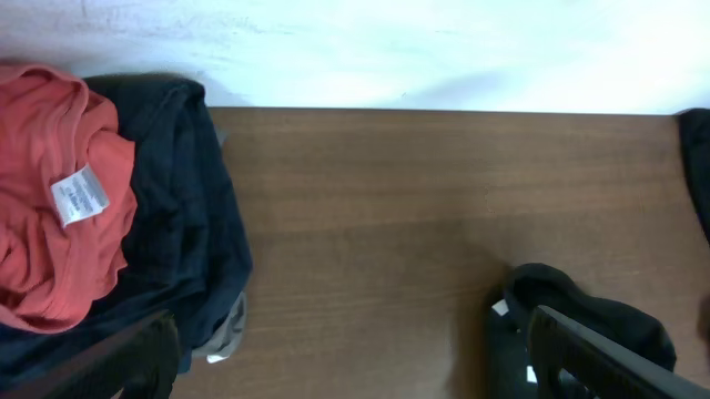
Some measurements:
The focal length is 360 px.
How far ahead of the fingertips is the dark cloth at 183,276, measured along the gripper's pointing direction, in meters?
Still 0.165 meters.

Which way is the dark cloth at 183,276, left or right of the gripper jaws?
Left, judging by the image.

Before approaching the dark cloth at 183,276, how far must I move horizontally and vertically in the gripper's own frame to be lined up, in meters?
It's 0.141 meters left and 0.114 meters down.

